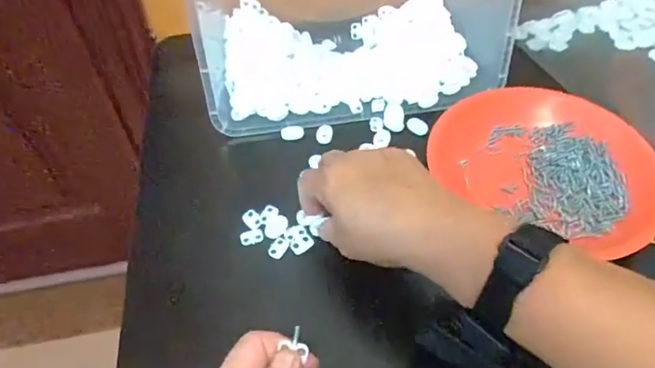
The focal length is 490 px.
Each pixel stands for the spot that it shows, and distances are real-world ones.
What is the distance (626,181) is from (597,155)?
37mm

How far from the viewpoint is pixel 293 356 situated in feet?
0.938

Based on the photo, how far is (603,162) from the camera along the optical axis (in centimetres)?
44.5

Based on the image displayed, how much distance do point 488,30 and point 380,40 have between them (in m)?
0.119

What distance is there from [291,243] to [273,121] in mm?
139

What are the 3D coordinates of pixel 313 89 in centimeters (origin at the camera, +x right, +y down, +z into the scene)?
(-1.5, -9.8, 51.1)

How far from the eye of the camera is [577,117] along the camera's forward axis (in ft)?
1.544

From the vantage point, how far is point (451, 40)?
549 millimetres

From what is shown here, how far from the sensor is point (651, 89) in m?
0.534

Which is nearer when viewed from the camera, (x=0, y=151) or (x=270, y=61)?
(x=270, y=61)

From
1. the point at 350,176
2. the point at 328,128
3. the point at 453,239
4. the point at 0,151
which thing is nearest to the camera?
the point at 453,239

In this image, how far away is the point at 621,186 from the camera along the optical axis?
42.7cm

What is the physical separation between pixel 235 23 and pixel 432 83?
0.218m

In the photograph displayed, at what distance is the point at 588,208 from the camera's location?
417 millimetres

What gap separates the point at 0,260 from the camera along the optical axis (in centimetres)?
142.8

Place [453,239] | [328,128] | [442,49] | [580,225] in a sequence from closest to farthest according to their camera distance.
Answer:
[453,239]
[580,225]
[328,128]
[442,49]

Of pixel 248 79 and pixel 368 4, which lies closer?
pixel 248 79

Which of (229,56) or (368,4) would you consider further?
(368,4)

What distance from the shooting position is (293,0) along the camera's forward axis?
58.0cm

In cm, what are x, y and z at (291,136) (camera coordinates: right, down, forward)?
(-3.5, -4.7, 49.0)

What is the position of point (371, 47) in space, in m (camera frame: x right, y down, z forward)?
(0.051, -0.157, 0.569)

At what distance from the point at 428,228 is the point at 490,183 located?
163mm

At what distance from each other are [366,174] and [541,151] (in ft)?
0.704
